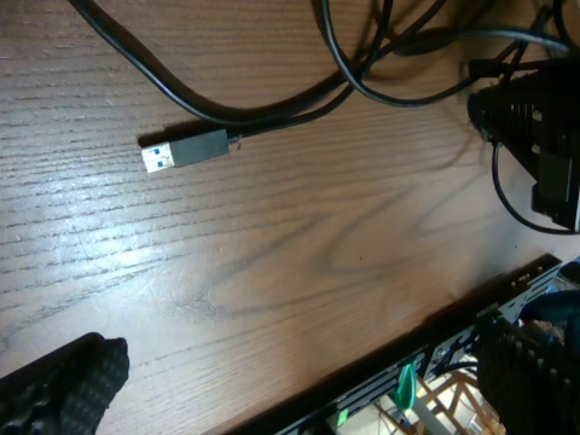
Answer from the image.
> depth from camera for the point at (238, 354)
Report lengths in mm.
289 mm, roughly.
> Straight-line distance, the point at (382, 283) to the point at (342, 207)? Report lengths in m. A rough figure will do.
roughly 0.12 m
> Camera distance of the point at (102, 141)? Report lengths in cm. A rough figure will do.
The point at (102, 141) sits about 17 cm away.
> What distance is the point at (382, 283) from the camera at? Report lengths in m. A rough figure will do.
The point at (382, 283) sits about 0.35 m away.
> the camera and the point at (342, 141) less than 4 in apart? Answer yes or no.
no
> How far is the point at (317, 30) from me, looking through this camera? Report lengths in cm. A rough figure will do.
Roughly 19 cm.
